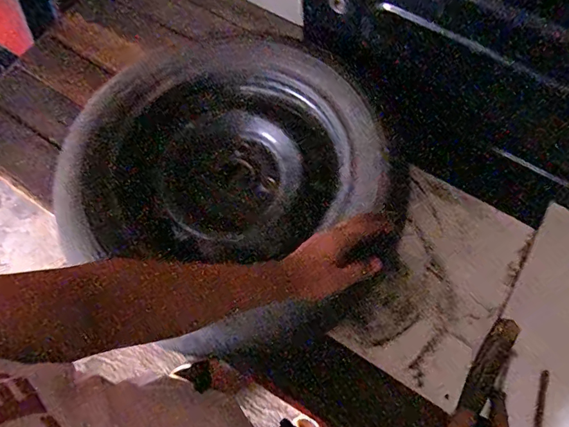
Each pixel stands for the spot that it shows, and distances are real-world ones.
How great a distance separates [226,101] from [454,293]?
515mm

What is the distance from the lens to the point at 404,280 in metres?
0.737

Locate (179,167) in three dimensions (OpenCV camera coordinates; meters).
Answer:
(-0.174, -0.077, 0.722)

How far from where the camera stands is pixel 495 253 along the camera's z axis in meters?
0.768

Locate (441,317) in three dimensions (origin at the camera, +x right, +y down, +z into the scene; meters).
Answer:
(0.266, 0.177, 0.722)

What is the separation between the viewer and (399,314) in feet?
2.355

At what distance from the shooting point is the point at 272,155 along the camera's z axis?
27.99 inches

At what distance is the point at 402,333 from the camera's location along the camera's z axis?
0.707 m

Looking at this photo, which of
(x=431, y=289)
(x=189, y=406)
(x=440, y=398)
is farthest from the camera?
(x=431, y=289)

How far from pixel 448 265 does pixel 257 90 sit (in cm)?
45.0

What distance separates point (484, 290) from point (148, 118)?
0.643 metres

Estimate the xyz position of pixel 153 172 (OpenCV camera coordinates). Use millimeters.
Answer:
(-214, -69, 713)

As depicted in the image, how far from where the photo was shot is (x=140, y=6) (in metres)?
1.171

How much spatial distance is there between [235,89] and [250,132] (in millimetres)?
90

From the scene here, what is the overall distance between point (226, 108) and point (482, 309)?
55.6 centimetres

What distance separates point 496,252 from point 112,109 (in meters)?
0.705

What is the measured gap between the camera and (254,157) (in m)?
0.716

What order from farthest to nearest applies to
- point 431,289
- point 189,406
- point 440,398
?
1. point 431,289
2. point 440,398
3. point 189,406

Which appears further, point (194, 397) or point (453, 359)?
point (453, 359)

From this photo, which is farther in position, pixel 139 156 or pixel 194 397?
pixel 139 156

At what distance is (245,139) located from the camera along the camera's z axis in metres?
0.724

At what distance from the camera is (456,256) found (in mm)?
762

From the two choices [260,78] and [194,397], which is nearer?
[194,397]
